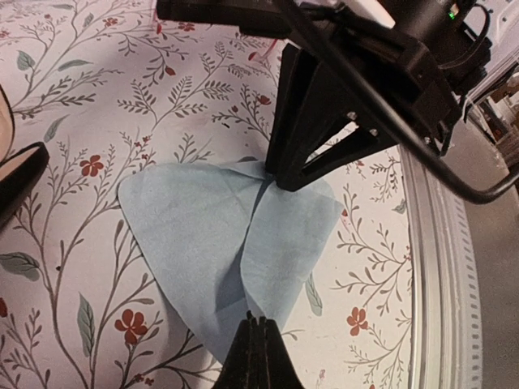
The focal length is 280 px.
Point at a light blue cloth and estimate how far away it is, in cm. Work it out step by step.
Pixel: (231, 243)
Edge pixels: (204, 165), (288, 315)
Size in the image = sqrt((288 - 204)**2 + (315 - 165)**2) = 172 px
Physical size ~ 9.9 cm
Depth = focal length * physical size / size in the image = 280 * 9.9 / 172 = 16.1 cm
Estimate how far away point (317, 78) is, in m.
0.118
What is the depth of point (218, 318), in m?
0.124
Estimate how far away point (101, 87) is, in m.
0.163
